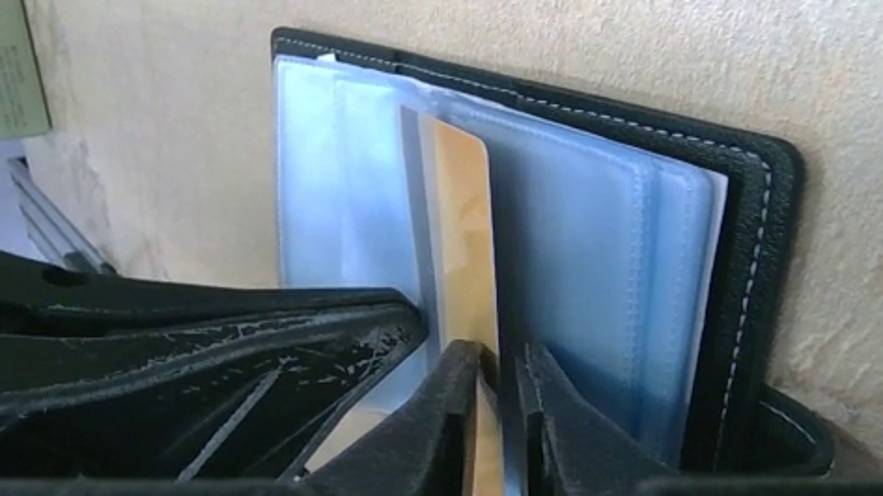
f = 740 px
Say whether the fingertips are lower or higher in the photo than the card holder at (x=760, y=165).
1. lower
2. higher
1
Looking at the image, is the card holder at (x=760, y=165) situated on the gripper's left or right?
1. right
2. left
1
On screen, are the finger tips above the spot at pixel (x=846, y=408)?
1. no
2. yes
2
